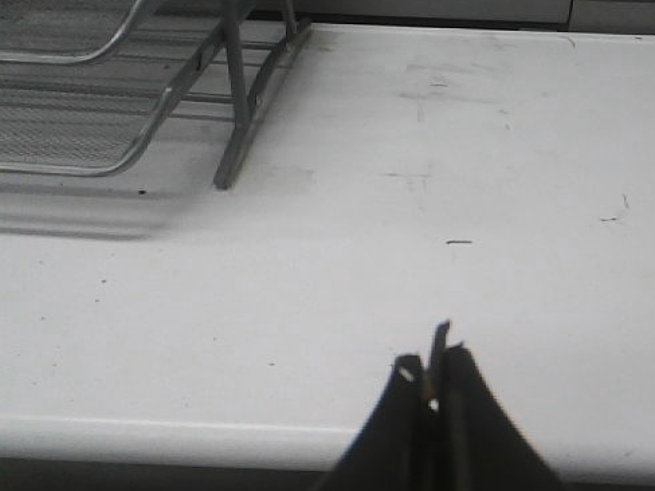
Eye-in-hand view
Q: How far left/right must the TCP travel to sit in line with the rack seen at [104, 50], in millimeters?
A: Maybe 161 millimeters to the left.
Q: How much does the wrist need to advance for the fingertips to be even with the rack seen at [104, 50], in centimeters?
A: 23.5 centimeters.
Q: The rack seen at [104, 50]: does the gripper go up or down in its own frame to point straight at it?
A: The gripper should go up.
